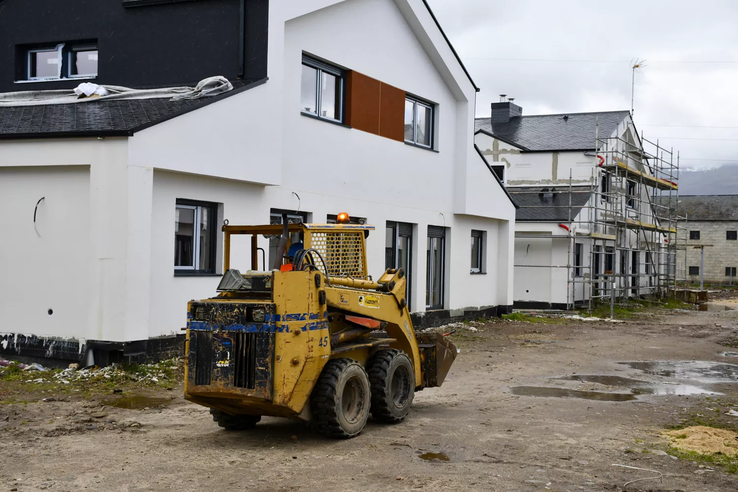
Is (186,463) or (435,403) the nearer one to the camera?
(186,463)

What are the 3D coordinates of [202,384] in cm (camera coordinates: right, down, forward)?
(-164, 137, 795)

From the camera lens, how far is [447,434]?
873cm

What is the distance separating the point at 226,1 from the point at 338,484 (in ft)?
35.5

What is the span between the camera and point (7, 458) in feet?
24.0

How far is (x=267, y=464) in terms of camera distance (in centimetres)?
734

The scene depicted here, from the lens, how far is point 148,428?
878cm

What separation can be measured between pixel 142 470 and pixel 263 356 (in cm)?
149

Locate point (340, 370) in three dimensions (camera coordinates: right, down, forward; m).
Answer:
(-0.29, 1.27, 8.23)

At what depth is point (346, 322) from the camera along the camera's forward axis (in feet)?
29.5

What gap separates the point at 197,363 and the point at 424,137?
14234 mm

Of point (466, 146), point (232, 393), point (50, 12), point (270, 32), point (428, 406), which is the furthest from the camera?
point (466, 146)

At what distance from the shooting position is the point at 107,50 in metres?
16.2

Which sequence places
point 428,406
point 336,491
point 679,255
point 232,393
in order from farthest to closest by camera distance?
1. point 679,255
2. point 428,406
3. point 232,393
4. point 336,491

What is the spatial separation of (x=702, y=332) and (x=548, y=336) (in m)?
5.30

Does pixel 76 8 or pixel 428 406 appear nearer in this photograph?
pixel 428 406

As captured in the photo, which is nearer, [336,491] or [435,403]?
[336,491]

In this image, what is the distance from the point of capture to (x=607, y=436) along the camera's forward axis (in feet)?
29.1

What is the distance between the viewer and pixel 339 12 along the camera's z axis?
56.2 feet

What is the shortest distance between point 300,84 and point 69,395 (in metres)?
7.90

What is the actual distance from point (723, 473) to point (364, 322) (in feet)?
12.6

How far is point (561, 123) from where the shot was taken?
35281mm

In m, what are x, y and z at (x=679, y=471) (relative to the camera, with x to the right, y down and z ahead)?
(2.85, 2.07, 7.36)
